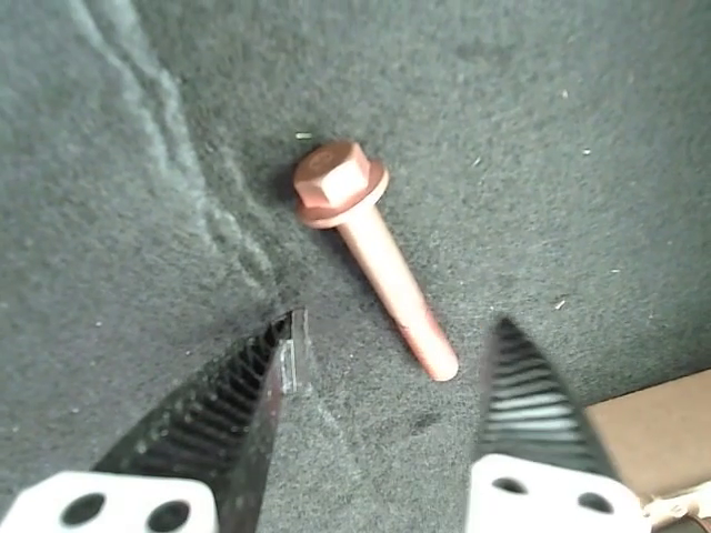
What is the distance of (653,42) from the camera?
0.385 feet

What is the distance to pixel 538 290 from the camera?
0.463ft

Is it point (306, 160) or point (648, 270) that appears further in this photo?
point (648, 270)

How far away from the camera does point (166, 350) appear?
0.125 metres

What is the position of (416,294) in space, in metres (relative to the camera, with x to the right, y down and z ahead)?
(0.018, 0.009, 0.128)

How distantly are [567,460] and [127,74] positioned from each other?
0.104 metres

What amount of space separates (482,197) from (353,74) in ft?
0.145

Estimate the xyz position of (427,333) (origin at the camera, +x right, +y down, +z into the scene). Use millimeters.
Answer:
(22, 20, 134)

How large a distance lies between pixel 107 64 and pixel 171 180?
0.080 ft

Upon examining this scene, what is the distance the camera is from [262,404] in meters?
0.102

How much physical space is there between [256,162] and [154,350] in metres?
0.053

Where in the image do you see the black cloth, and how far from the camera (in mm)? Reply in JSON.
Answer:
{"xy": [578, 132], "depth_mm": 123}

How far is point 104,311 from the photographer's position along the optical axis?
11.7 centimetres

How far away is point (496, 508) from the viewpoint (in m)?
0.074

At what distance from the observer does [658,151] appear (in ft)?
0.426

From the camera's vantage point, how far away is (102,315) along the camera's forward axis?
11.8cm

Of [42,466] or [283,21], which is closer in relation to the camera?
[283,21]

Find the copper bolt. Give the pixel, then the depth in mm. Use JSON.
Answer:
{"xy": [372, 250], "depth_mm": 117}
